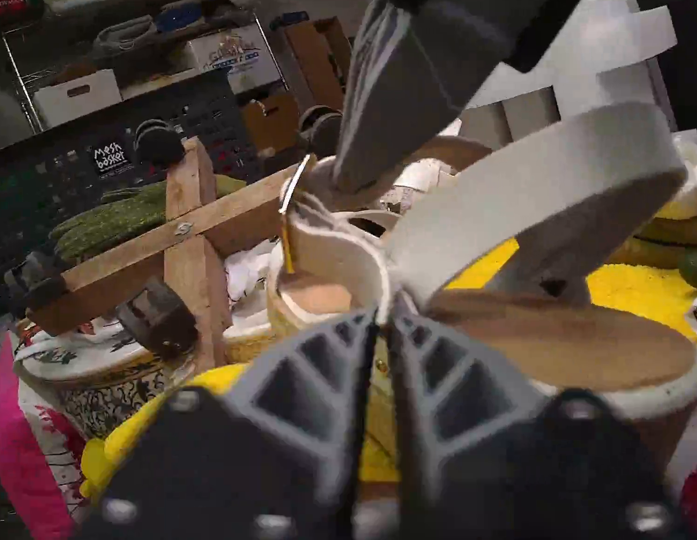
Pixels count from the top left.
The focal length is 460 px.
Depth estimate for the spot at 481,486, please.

That's 65 mm.

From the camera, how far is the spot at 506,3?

Roughly 83 mm from the viewpoint.

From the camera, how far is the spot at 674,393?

Maybe 89 mm.

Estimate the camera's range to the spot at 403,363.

Around 98 mm.

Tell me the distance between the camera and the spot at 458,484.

About 66 mm.

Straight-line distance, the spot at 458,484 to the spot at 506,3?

Close to 89 mm.

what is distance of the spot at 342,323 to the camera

The spot at 342,323 sits about 110 mm away.

